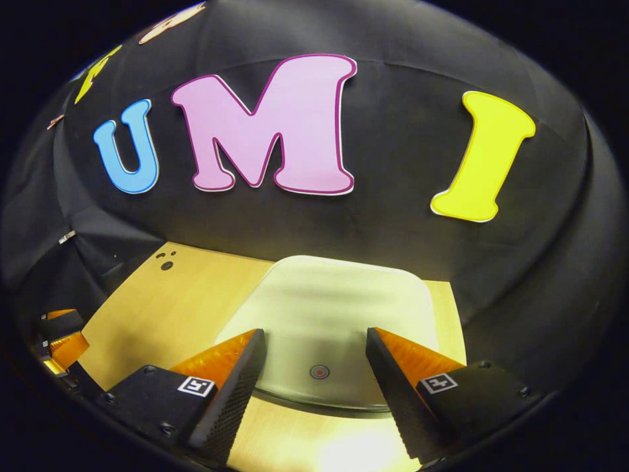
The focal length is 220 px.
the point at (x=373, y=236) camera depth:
46.5 centimeters.
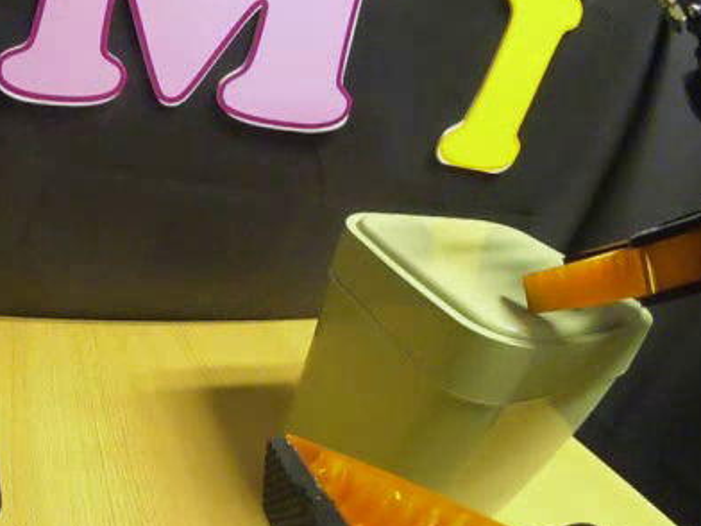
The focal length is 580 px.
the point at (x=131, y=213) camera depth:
55.2 centimeters.
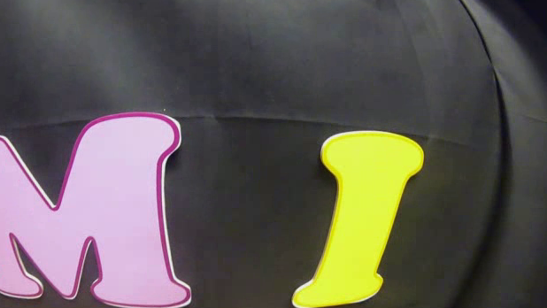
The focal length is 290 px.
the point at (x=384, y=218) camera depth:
38.5 centimeters.
